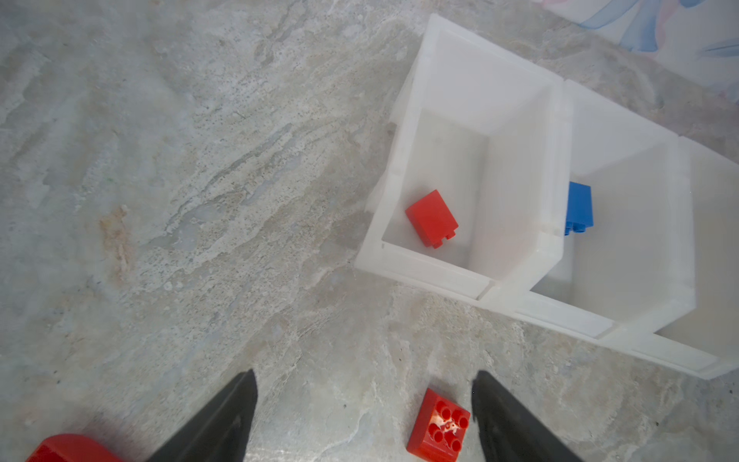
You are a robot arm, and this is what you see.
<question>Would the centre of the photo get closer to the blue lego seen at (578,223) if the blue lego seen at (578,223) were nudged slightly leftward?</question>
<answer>yes</answer>
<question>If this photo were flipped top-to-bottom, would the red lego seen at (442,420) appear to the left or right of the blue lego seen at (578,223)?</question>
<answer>left</answer>
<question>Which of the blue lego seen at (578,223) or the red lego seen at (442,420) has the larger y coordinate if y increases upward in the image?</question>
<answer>the blue lego</answer>
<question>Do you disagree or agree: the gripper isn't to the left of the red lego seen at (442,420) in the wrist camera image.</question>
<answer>disagree</answer>
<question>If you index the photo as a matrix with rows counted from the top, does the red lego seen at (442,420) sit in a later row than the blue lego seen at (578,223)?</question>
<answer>yes</answer>
